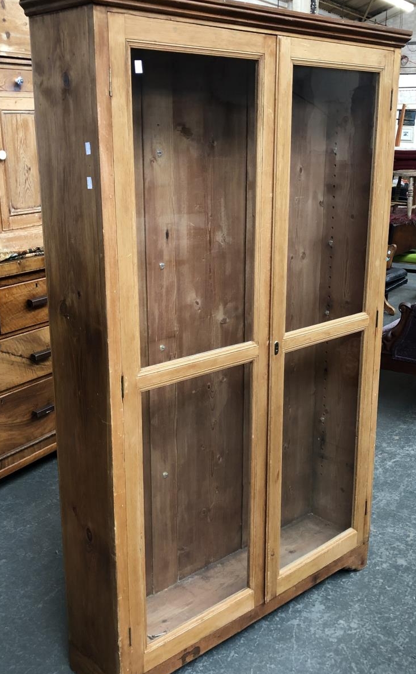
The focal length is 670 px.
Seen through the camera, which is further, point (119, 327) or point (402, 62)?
point (402, 62)

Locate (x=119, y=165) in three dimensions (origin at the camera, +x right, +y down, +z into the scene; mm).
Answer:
(-196, -377, 1483)

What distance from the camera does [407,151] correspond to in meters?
6.60

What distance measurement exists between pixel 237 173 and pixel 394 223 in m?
4.69

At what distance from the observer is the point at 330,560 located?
2286mm

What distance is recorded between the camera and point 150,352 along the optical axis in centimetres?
192

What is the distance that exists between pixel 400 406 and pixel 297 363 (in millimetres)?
1840

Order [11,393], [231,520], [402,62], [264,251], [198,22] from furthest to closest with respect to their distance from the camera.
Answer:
[402,62] → [11,393] → [231,520] → [264,251] → [198,22]

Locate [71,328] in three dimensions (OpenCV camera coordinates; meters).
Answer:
(-0.35, -0.02, 1.70)

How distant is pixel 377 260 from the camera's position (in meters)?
2.17

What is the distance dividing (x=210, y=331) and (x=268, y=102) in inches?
26.4

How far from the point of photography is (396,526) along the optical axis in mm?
2692

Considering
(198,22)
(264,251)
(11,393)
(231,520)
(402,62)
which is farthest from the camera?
(402,62)

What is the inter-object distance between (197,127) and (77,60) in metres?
0.49

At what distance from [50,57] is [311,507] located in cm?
175

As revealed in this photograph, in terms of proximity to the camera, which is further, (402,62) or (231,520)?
(402,62)

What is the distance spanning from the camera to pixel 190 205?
6.24ft

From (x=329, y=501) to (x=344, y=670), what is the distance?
622mm

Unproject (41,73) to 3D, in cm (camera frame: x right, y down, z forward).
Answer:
(-39, -62, 159)

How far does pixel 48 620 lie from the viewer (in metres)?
2.16

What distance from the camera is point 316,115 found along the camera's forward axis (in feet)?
6.91

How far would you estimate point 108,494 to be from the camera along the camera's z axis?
5.47 ft

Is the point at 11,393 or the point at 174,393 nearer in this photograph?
the point at 174,393
